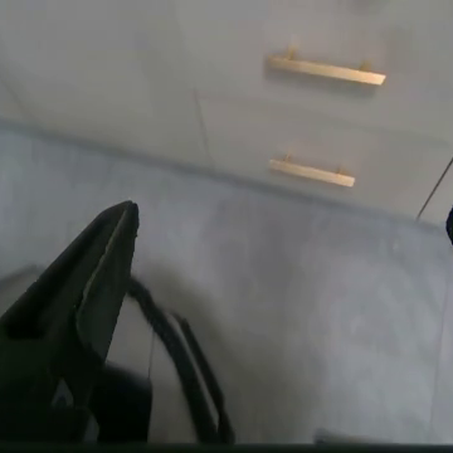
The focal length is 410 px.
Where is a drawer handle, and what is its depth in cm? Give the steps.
Location: (281, 62)
Endpoints: (270, 56), (385, 75)
Size in pixels = sqrt((385 - 270)^2 + (75 - 56)^2) = 117 px
Actual size ≈ 14.2 cm
Depth = focal length * actual size / size in pixels = 410 * 14.2 / 117 = 49.8 cm
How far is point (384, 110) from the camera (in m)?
0.537
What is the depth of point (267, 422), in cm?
72.4
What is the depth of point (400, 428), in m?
0.701
